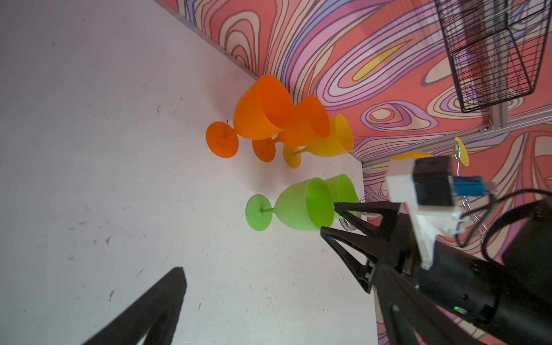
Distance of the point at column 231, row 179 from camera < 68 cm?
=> Yes
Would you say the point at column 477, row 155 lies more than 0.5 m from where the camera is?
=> Yes
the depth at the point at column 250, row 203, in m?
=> 0.425 m
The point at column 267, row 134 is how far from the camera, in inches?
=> 12.1 in
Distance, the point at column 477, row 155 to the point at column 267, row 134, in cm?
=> 79.3 cm
